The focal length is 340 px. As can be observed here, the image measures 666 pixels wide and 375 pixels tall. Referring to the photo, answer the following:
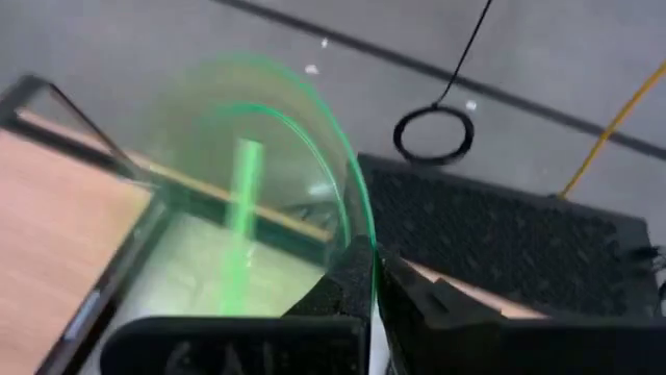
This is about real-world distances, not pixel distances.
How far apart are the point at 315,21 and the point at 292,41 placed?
113 millimetres

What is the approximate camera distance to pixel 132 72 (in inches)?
43.91

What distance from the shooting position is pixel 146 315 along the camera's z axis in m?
0.270

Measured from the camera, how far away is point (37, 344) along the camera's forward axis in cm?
22.1

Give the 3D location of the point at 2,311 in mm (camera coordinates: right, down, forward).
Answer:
(-220, 81, 222)

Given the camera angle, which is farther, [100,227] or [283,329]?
[100,227]

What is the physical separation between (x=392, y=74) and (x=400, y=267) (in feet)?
3.910

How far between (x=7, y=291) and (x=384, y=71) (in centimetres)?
114.5

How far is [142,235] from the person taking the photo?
269mm

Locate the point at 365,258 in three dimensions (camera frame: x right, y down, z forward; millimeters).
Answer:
(8, 18, 86)

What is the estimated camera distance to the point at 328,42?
123.5 cm

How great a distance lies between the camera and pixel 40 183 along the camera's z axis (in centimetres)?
26.1

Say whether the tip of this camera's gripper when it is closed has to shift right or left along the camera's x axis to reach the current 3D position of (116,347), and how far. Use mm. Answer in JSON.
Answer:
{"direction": "left", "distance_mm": 35}

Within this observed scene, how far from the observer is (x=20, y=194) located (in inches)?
10.10

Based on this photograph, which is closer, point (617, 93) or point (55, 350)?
point (55, 350)

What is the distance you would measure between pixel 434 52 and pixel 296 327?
132.9cm

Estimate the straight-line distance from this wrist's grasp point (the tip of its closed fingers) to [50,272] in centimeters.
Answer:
24.8

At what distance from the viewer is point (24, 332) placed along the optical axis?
0.726ft

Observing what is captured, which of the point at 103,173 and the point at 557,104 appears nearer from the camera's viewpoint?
the point at 103,173

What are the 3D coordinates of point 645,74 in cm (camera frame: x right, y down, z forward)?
(115.4, -42.8, 124.0)

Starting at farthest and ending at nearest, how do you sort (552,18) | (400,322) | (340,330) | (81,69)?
(552,18) → (81,69) → (400,322) → (340,330)

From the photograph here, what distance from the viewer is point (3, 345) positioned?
8.54 inches

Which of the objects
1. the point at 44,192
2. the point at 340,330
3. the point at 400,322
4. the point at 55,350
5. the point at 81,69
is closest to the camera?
the point at 340,330

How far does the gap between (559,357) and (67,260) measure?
297 millimetres

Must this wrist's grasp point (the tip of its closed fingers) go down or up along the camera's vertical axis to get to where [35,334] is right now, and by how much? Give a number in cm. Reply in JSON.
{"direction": "down", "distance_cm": 7.8}

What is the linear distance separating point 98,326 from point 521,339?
0.306m

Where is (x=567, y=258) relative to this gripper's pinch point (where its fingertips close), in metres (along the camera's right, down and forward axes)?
(0.249, 0.059, 0.264)
